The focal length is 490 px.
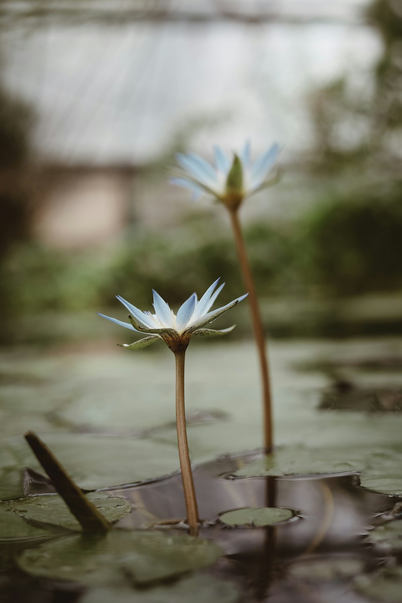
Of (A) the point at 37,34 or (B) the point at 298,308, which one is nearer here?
(B) the point at 298,308

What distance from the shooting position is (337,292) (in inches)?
134

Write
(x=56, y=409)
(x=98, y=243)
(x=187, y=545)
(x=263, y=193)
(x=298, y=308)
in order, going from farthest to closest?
(x=98, y=243) → (x=263, y=193) → (x=298, y=308) → (x=56, y=409) → (x=187, y=545)

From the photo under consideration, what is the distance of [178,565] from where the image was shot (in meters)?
0.27

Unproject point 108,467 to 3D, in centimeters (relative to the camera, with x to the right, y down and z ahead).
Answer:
(-9, 16, 48)

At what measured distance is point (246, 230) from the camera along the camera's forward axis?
4.12 m

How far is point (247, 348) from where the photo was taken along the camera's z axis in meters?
1.55

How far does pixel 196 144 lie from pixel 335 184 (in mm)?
2028

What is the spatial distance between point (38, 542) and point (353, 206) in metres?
3.20

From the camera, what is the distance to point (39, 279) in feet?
13.1

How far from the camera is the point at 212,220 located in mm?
4625

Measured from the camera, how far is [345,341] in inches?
54.4

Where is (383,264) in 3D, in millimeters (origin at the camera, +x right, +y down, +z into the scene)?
(1198, -241, 3215)

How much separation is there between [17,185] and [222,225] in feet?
6.47

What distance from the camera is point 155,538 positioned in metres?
0.31

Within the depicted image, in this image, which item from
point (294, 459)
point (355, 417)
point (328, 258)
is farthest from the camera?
point (328, 258)

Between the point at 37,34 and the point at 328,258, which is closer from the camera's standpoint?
the point at 328,258

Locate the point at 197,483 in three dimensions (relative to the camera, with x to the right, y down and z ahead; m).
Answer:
(0.00, 0.16, 0.43)

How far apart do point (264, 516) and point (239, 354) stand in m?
1.06

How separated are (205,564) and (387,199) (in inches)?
130

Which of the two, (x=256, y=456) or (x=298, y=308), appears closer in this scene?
(x=256, y=456)

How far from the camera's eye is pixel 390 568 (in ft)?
0.87

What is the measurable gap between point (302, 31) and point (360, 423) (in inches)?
192
